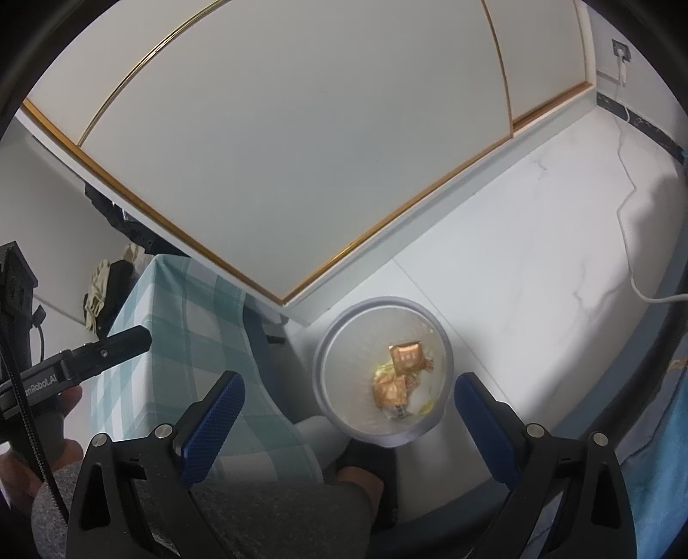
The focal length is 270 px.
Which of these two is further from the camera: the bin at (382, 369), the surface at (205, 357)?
I think the bin at (382, 369).
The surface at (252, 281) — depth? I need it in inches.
Somewhere near 20.2 in.
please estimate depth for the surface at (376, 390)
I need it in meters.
Maybe 0.493 m.
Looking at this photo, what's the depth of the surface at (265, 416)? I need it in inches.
Around 14.5 in.
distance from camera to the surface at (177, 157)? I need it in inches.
About 10.9 in.
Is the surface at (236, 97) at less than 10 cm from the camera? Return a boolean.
false
